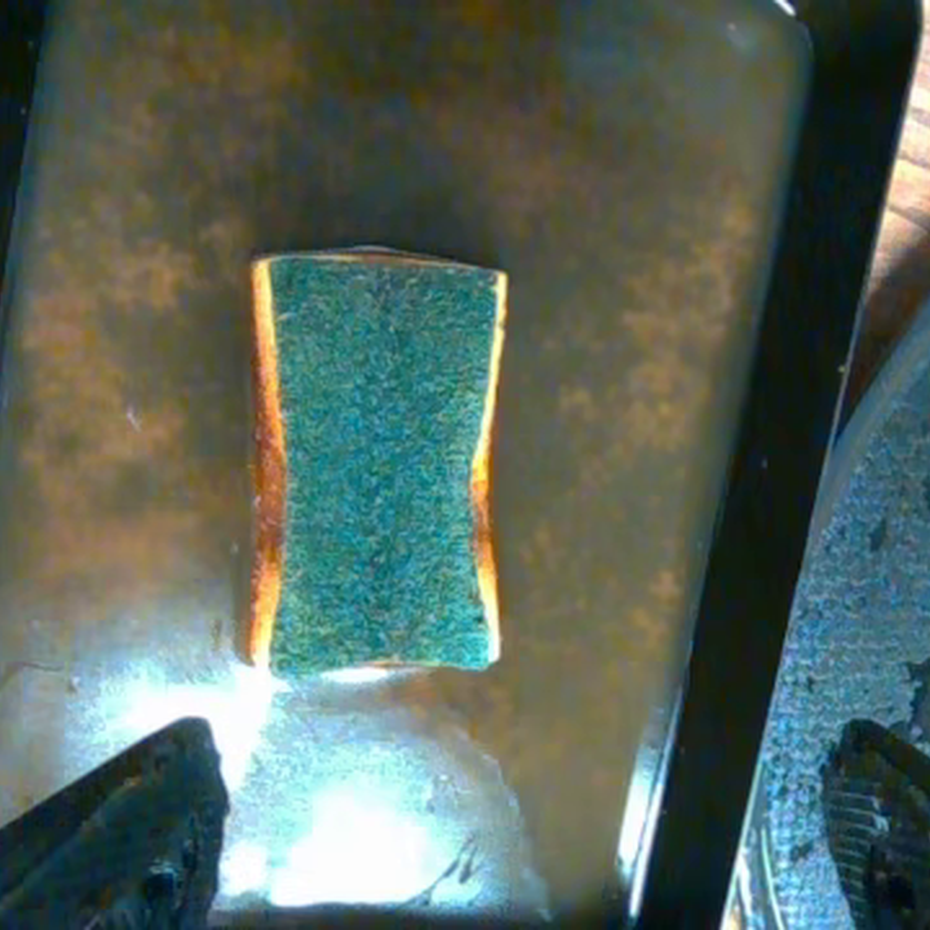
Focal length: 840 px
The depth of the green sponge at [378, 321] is 0.17 meters.
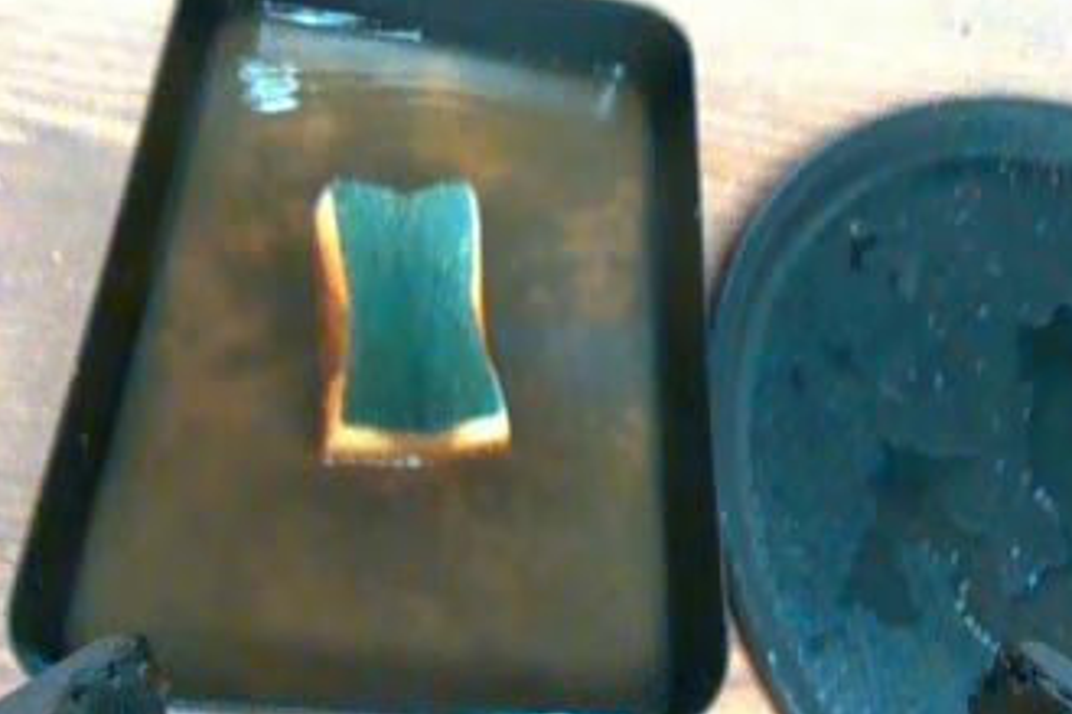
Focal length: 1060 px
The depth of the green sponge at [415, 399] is 0.32 meters.
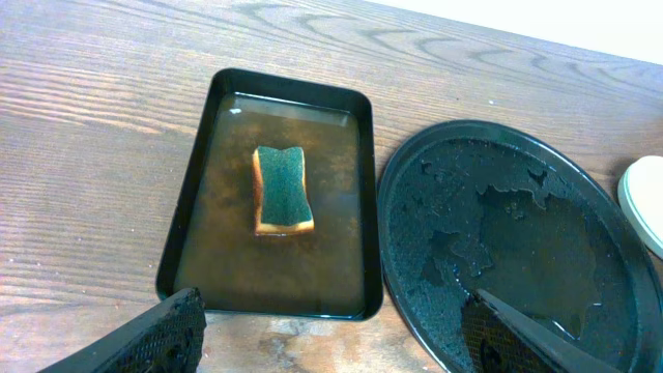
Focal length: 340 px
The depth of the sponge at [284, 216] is 0.32 meters.
